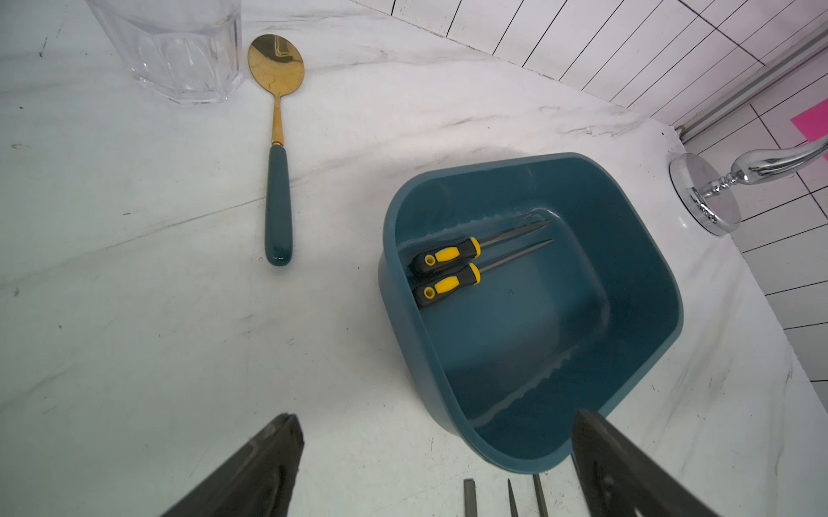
| distance from fingertips to the spoon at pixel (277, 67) | 25.8 cm. |
| the teal handle left/right of gripper | Left. |
| forward distance from fingertips along the approach axis to the teal handle | 12.3 cm. |
